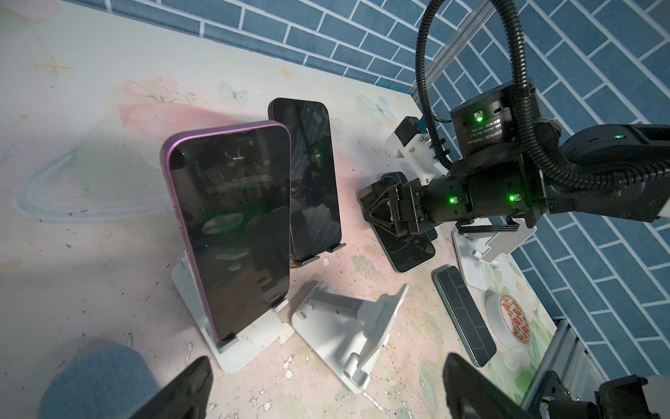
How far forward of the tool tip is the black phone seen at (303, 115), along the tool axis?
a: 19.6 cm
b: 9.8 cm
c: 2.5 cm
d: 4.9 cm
a

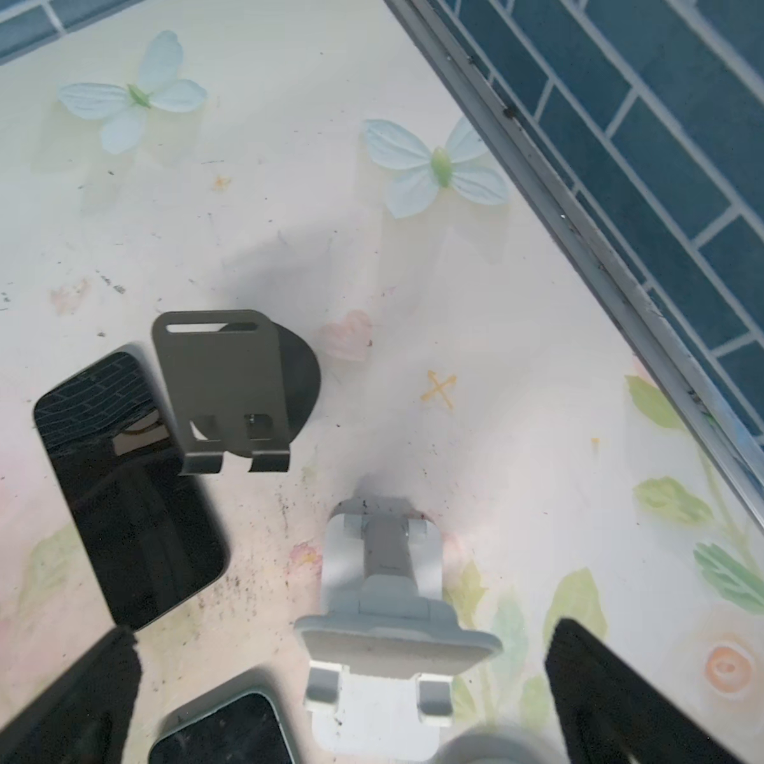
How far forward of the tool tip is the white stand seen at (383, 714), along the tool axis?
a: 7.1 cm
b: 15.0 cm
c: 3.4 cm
a

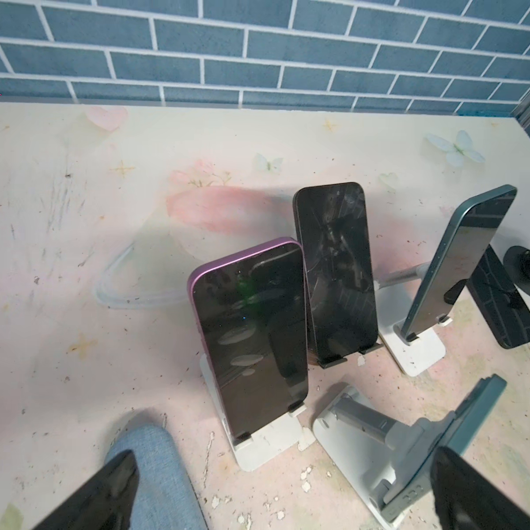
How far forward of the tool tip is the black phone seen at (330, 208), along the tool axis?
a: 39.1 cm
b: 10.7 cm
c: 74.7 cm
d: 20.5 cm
d

